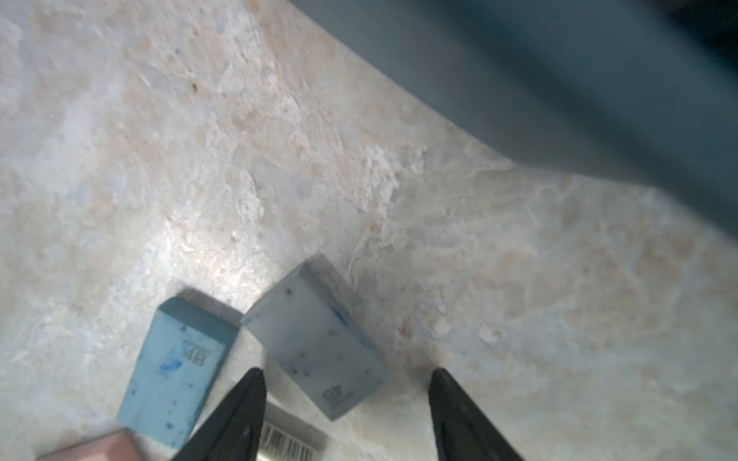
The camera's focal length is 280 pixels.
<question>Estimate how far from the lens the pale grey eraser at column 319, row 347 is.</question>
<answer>8.6 centimetres.</answer>
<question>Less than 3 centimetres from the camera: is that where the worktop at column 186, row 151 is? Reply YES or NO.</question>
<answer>NO.</answer>
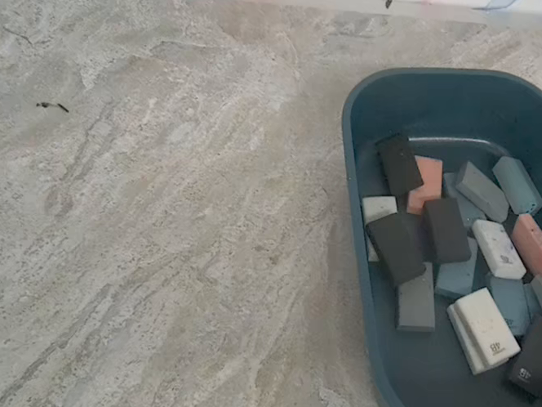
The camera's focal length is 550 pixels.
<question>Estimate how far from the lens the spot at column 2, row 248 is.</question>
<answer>39.5 centimetres.</answer>
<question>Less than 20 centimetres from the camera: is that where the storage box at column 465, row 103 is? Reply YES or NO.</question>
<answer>NO.</answer>
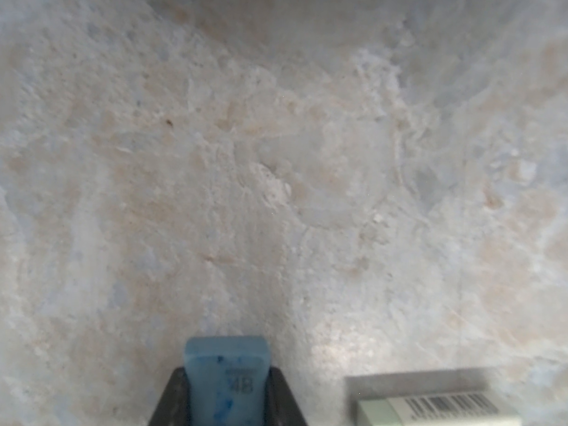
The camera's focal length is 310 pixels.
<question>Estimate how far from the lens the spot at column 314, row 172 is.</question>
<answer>9.3 centimetres.</answer>
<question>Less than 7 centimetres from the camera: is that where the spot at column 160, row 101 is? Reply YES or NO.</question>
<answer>NO.</answer>
